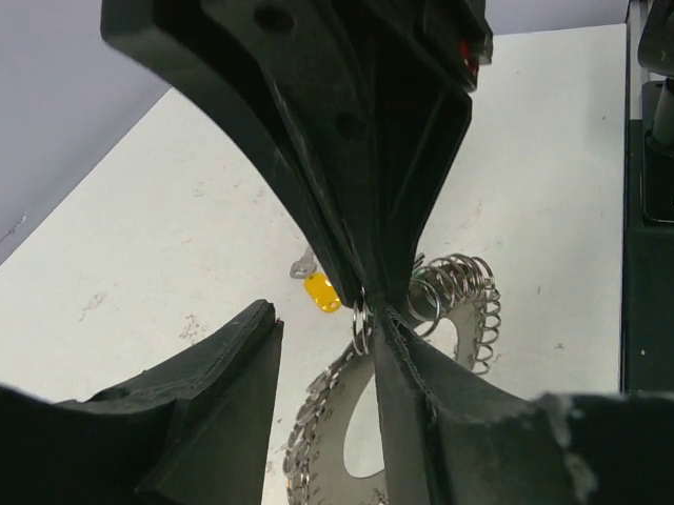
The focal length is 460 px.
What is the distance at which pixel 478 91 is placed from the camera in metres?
0.555

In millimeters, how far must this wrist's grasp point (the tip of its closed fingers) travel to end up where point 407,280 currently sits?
33

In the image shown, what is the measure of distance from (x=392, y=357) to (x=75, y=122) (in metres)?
0.778

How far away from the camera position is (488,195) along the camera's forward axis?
17.24 inches

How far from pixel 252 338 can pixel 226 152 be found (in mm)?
555

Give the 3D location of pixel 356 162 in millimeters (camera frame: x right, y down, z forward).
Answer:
(5, -24, 121)

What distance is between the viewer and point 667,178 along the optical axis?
1.261 ft

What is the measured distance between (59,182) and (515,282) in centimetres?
67.2

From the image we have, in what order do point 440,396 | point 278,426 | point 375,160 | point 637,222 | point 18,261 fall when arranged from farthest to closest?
point 18,261
point 637,222
point 278,426
point 375,160
point 440,396

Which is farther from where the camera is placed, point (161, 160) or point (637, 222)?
point (161, 160)

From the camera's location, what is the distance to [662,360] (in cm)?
29.8

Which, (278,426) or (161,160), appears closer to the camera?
(278,426)

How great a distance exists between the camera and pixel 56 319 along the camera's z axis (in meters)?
0.494

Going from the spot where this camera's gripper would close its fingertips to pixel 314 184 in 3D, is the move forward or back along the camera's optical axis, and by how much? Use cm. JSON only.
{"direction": "back", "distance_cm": 1.8}

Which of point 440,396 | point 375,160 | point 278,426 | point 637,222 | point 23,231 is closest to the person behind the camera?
point 440,396

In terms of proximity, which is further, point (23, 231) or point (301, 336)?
point (23, 231)

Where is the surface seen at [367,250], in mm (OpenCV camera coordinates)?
(9, 0, 141)

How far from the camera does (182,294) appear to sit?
1.528ft

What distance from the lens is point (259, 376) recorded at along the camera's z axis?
0.117m

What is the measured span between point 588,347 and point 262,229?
1.073 ft

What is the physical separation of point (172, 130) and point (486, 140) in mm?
476

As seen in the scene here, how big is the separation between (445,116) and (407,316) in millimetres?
72

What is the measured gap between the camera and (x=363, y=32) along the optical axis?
0.337 ft

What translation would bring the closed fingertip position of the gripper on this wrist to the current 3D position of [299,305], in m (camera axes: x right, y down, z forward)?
(-0.029, 0.030, 0.265)

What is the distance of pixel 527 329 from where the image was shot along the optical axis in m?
0.339

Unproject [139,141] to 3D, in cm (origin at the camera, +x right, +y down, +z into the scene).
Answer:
(-31.1, -17.5, 71.8)

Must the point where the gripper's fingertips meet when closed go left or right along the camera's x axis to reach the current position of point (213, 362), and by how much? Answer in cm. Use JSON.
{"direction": "left", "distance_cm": 2.0}
